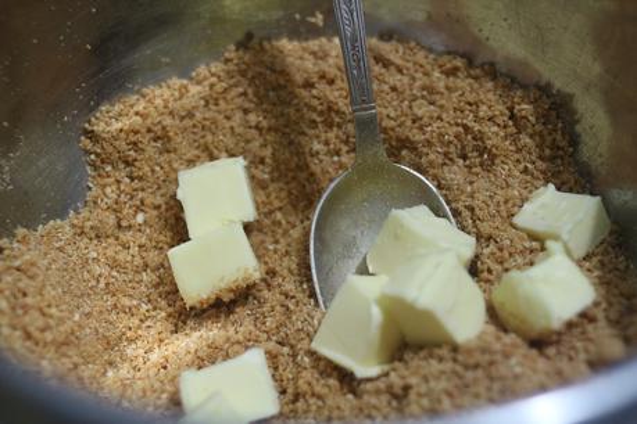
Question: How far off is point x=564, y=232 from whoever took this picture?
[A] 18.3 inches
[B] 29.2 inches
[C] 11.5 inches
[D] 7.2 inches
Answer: C

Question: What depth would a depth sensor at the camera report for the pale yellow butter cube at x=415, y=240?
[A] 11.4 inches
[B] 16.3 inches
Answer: A

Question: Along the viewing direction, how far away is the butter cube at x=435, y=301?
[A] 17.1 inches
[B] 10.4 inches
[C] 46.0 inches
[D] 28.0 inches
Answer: B

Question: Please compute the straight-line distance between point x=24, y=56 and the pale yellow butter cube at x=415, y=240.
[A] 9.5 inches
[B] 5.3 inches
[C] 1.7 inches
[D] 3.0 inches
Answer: B

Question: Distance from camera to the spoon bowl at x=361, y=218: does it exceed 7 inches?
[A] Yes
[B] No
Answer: A

